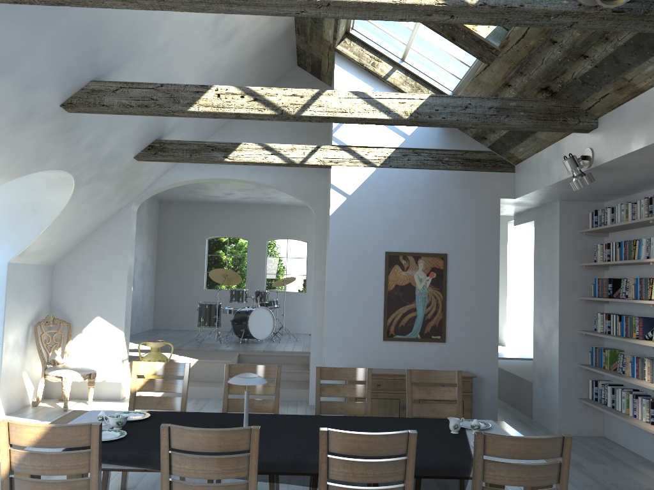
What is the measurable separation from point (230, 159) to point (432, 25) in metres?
2.84

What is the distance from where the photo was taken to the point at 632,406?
578 cm

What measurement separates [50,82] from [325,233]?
4305 mm

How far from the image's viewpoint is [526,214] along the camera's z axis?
25.7 ft

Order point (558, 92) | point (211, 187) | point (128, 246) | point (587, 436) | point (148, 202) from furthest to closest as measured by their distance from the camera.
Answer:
point (148, 202)
point (211, 187)
point (128, 246)
point (587, 436)
point (558, 92)

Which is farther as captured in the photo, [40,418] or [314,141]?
[314,141]

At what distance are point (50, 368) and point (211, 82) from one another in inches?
163

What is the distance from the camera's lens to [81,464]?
2.66 m

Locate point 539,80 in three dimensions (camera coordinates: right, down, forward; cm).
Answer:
(182, -141, 484)

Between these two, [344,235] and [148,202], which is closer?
[344,235]

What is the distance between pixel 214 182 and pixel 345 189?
4285 millimetres

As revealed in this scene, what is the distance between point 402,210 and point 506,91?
1922 mm

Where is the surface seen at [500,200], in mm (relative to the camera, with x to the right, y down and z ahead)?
(2076, -532, 6782)

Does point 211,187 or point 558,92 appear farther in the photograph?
point 211,187

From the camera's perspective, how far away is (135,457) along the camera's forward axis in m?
3.06

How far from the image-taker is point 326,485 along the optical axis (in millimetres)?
2694

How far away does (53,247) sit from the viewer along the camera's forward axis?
23.8 ft

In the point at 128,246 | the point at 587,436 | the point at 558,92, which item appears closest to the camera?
the point at 558,92

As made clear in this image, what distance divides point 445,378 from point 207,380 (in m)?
4.80

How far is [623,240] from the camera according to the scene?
6367mm

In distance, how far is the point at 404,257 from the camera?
264 inches

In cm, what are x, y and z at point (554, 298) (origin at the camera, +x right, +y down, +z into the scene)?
(275, 65, 684)

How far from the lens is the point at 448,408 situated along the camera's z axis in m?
4.63
